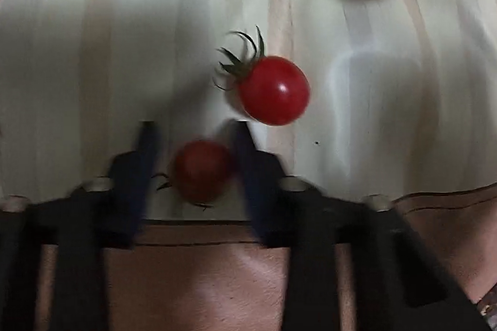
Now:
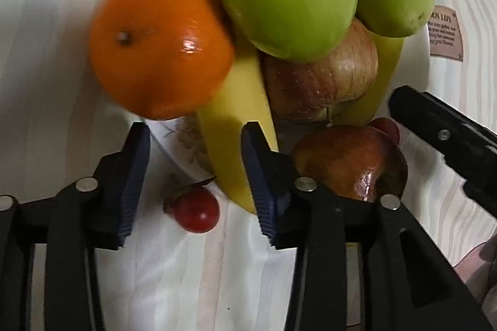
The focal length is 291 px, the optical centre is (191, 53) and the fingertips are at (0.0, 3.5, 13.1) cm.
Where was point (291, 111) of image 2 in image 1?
out of view
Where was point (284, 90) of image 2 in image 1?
out of view
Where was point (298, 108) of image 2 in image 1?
out of view
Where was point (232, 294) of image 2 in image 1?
[316, 120]
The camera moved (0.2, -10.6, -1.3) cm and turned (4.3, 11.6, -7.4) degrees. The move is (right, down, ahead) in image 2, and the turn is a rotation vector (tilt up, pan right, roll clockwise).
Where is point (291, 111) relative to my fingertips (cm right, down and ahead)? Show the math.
In image 1: out of view, so can't triangulate
Depth by eye ≈ 12.5 cm
Right of the camera ≈ 4.6 cm
Down from the camera ≈ 2.6 cm
Offset = (right, down, depth) - fingertips = (4.6, 2.6, 12.5) - (0.0, 3.5, 13.1) = (4.6, -0.9, -0.6) cm
Is that point where the fingertips would close? maybe
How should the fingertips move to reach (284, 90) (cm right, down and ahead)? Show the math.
In image 1: out of view, so can't triangulate
Depth by eye ≈ 12.1 cm
Right of the camera = (x - centre x) × depth / focal length = (284 - 191) × 12.1 / 291 = 3.9 cm
Down from the camera = (y - centre y) × depth / focal length = (90 - 53) × 12.1 / 291 = 1.5 cm
Offset = (right, down, depth) - fingertips = (3.9, 1.5, 12.1) - (0.0, 3.5, 13.1) = (3.9, -2.0, -1.0) cm
Is that point where the fingertips would close? no
